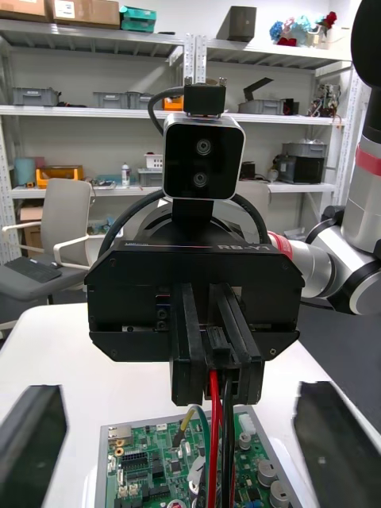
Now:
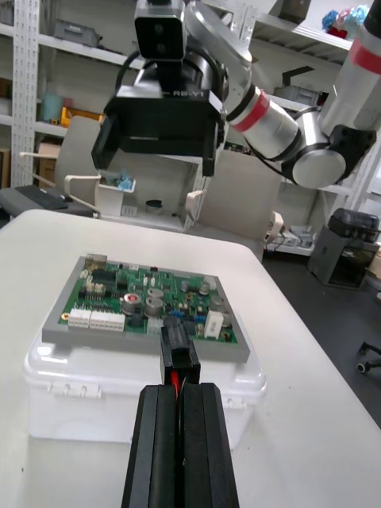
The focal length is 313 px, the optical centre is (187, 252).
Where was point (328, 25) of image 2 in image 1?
[276, 35]
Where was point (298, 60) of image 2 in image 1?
[255, 73]
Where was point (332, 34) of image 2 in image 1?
[283, 44]
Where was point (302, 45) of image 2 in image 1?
[256, 58]
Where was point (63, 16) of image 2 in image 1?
[19, 83]
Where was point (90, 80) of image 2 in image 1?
[57, 136]
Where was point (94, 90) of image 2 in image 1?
[63, 144]
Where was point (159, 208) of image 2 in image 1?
hidden
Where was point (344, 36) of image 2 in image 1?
[294, 44]
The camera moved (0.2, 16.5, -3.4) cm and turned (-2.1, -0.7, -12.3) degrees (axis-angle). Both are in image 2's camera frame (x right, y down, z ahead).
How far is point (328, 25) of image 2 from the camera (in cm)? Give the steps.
Match in image 1: (276, 35)
Lens distortion: too large to triangulate
Estimated depth: about 249.2 cm
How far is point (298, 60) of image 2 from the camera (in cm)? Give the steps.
Match in image 1: (255, 73)
Lens distortion: small
With the camera's turn undone = (255, 73) rotated by (2.1, 0.7, 12.3) degrees = (299, 77)
Disparity in y = 77 - 60 = 17 px
Pixels from centre = 77 - 252 = -175 px
Depth = (focal length * move down - pixels from centre * move ahead) / disparity = (313 * 16.5 - (-175) * (-3.4)) / 17 = (5164.5 - 595) / 17 = 4569.5 / 17 = 268.8 cm
